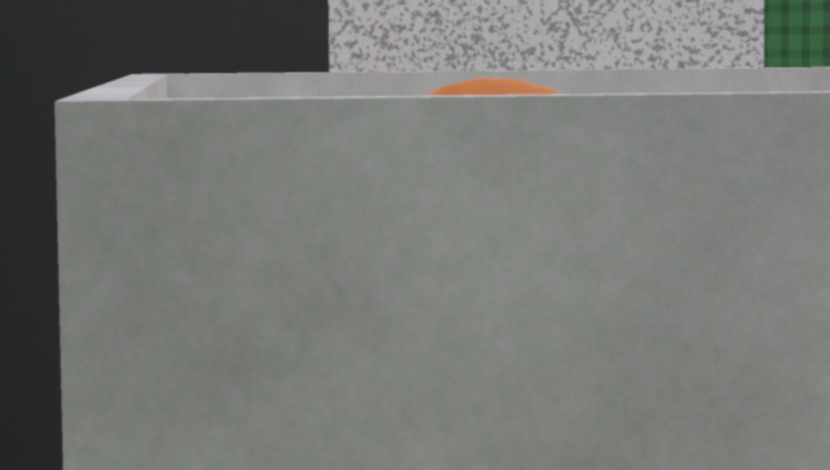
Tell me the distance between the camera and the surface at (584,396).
approximately 31.2 centimeters

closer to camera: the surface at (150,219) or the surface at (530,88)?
the surface at (150,219)

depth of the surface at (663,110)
approximately 31.0 centimeters

